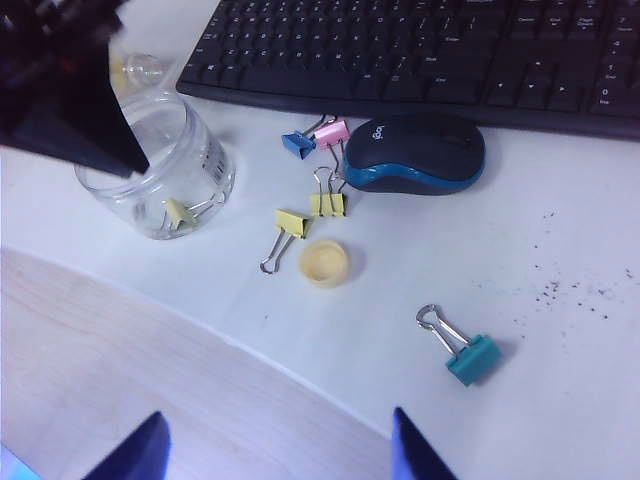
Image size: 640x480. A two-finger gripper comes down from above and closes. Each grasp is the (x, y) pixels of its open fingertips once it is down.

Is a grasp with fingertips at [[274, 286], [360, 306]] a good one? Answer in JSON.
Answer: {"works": false, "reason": "slips"}

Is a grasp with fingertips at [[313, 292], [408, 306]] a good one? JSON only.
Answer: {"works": false, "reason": "finger_hits_object"}

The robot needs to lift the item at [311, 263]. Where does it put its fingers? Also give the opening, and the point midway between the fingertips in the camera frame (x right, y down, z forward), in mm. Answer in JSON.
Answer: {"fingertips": [[293, 288], [357, 243]], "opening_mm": 54, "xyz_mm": [0, 19, 309]}

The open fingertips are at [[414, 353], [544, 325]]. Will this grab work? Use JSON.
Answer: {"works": false, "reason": "slips"}

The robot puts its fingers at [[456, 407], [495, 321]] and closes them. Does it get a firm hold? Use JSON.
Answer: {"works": true}

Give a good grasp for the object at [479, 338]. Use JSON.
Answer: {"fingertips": [[432, 417], [513, 309]]}

